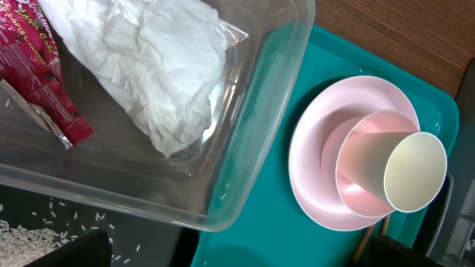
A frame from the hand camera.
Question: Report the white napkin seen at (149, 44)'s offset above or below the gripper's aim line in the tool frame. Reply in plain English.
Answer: The gripper's vertical error to the white napkin seen at (149, 44), expressed in its own frame, is 5 centimeters up.

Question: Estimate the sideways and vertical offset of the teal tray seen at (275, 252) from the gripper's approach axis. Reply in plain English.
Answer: Aligning the claw with the teal tray seen at (275, 252) in the gripper frame takes 4 centimeters right and 19 centimeters down.

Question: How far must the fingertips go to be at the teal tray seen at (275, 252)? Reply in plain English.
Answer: The Euclidean distance from the gripper fingertips to the teal tray seen at (275, 252) is 26 centimeters.

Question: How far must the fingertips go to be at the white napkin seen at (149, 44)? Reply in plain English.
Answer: The Euclidean distance from the gripper fingertips to the white napkin seen at (149, 44) is 19 centimeters.

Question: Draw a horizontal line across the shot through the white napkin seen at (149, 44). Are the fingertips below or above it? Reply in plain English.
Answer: In the shot, the fingertips are below the white napkin seen at (149, 44).

